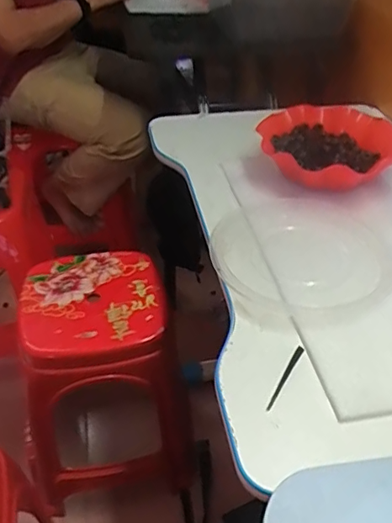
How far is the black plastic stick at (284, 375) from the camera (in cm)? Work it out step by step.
Edge pixels: (302, 346), (265, 410)
True size ≈ 7.6 cm
Size in pixels = √((302 − 265)² + (410 − 346)²) = 74 px
Focal length ≈ 520 px
Depth = focal length × true size / size in pixels = 520 × 7.6 / 74 = 53.4 cm
